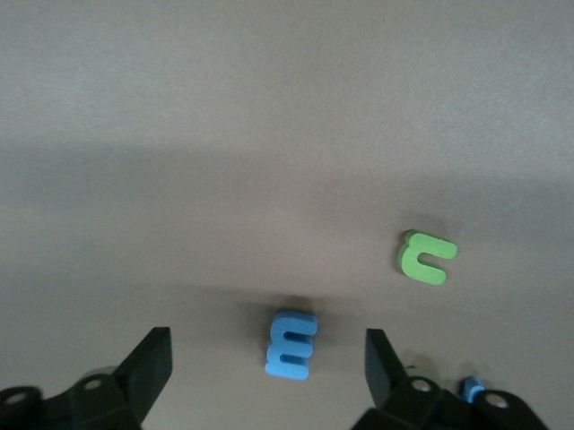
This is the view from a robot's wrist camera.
Query: Suppose a camera move to centre the green letter seen at (x=412, y=260) is too large. Which side of centre will the green letter seen at (x=412, y=260) end up on, right or left?
Result: left
Query: Suppose you tipped the photo onto its side so its top edge faced right. Which of the green letter seen at (x=412, y=260) or the blue letter seen at (x=291, y=342) would sit nearer the left edge?
Result: the blue letter
Query: Poking the green letter seen at (x=412, y=260) so it drifts away from the blue letter seen at (x=291, y=342): right or left side, as the camera sees it?
Result: left
